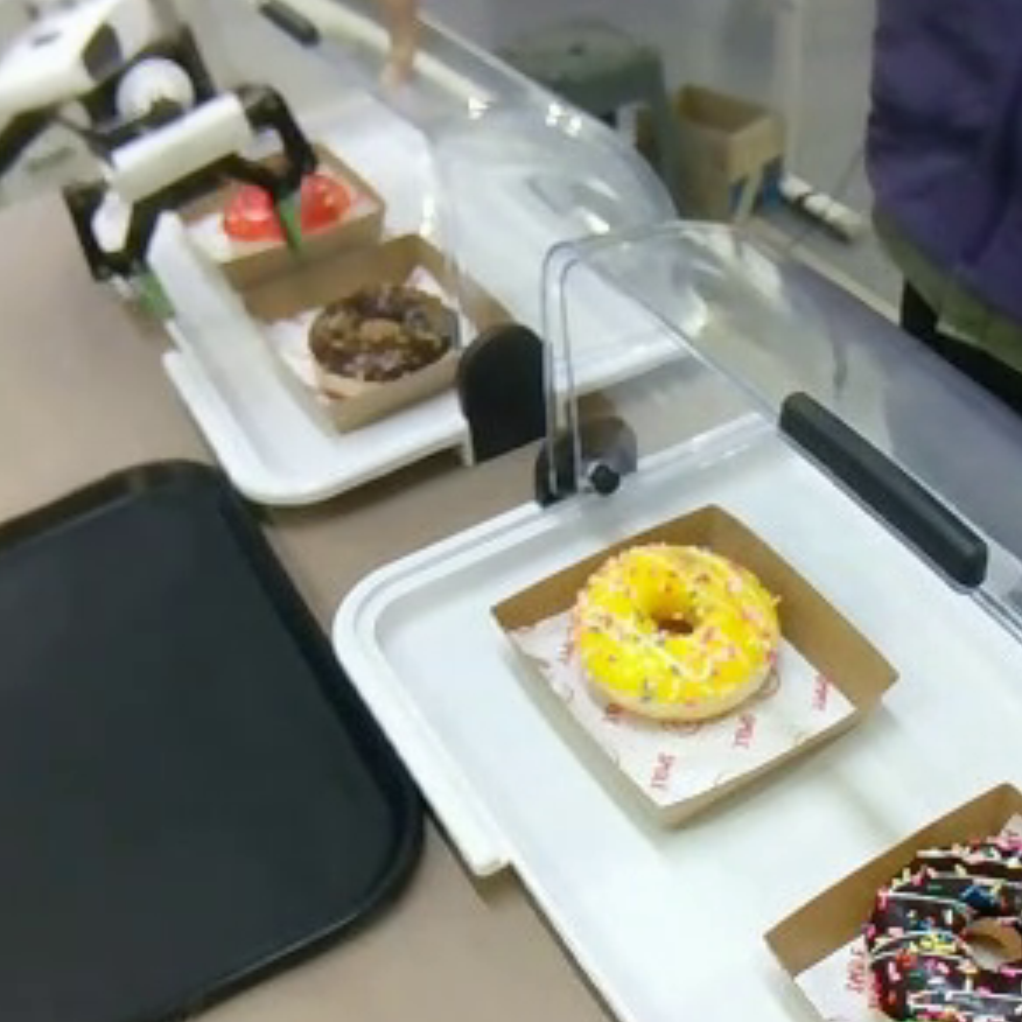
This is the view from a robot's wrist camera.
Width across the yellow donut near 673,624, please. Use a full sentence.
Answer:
A grasp on the yellow donut near 673,624 requires a jaw opening of about 8.9 cm.
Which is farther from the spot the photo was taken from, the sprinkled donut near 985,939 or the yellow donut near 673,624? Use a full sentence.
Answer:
Of the sprinkled donut near 985,939 and the yellow donut near 673,624, the one with the larger depth is the yellow donut.
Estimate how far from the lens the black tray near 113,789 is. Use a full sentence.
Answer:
As far as I can tell, the black tray near 113,789 is 58.4 cm from the camera.
